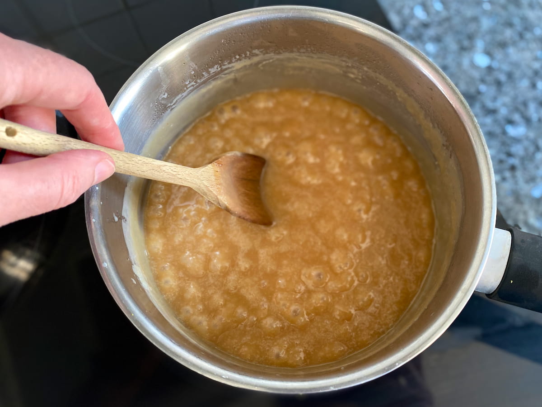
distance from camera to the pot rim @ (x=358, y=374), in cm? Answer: 24 cm
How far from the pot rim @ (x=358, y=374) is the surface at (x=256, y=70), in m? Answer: 0.16 m
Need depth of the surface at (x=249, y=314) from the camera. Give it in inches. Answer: 11 in
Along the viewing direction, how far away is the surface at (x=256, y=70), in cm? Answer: 31 cm
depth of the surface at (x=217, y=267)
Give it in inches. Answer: 12 in
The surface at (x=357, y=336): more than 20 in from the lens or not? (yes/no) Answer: no
